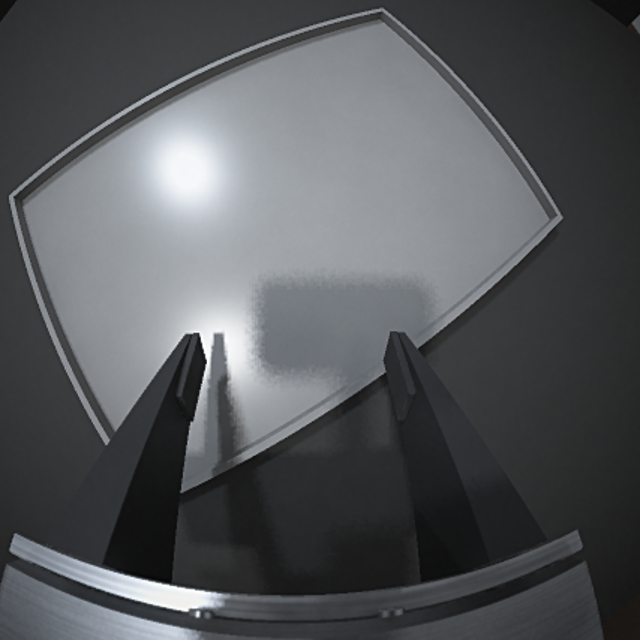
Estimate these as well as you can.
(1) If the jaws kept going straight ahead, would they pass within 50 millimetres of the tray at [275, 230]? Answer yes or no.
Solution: Yes.
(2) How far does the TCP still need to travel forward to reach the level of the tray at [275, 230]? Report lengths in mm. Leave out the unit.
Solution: 49
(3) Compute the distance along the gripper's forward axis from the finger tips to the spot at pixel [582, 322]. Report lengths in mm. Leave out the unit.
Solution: 25
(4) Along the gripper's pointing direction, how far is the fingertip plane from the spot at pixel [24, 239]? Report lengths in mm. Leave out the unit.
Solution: 39
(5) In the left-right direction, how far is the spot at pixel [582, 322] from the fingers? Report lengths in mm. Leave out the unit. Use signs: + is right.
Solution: 168
